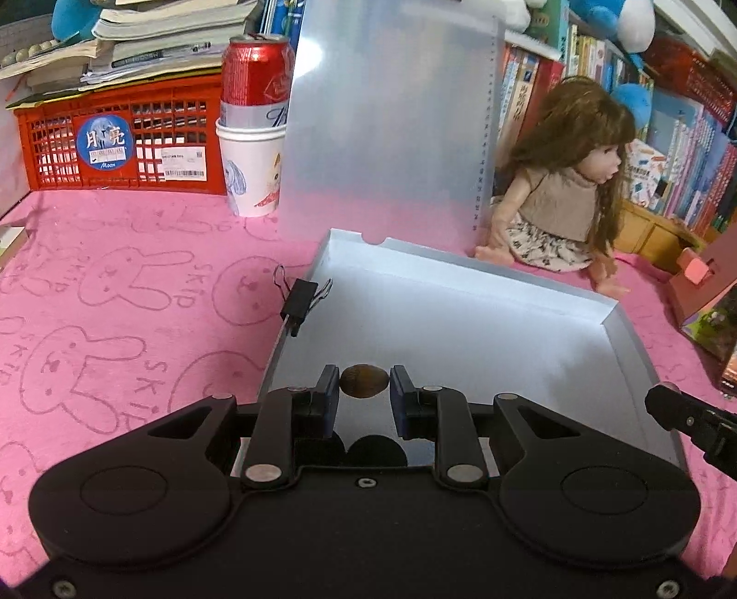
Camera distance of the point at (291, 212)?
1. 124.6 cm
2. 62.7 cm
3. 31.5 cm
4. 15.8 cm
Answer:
3
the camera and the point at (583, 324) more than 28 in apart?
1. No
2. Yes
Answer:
1
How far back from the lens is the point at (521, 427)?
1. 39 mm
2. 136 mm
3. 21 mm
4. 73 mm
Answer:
4
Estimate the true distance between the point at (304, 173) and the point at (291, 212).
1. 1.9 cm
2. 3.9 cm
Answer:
2
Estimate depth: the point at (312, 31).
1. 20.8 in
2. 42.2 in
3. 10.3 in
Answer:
3
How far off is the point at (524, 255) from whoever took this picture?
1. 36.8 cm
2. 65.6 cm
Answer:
1
